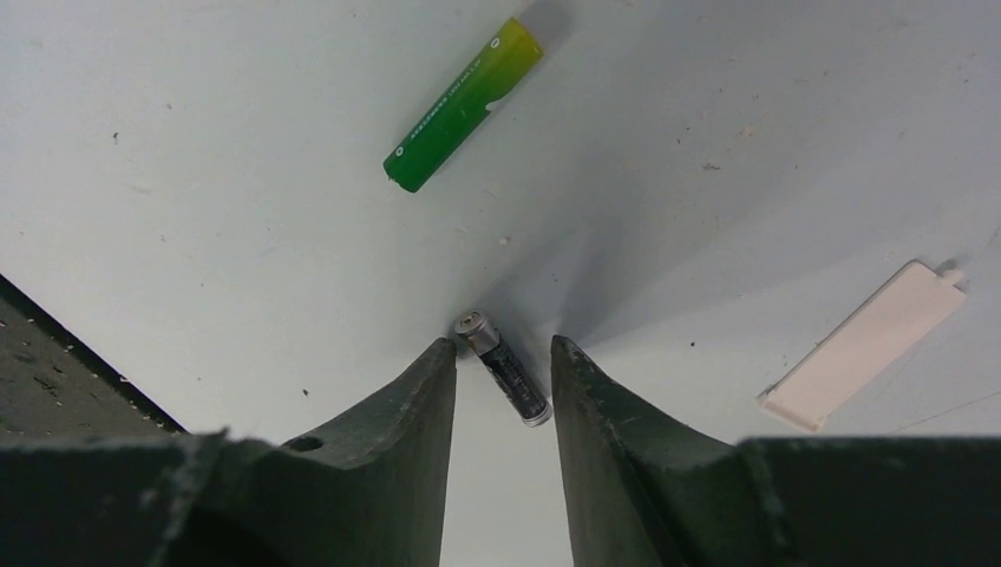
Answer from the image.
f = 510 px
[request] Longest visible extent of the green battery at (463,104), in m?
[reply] 0.043 m
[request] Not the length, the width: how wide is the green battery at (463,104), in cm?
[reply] 1.0 cm
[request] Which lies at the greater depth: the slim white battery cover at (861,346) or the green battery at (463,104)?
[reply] The slim white battery cover
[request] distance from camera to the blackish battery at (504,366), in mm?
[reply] 152 mm
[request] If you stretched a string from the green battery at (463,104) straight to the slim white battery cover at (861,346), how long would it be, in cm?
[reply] 14.0 cm
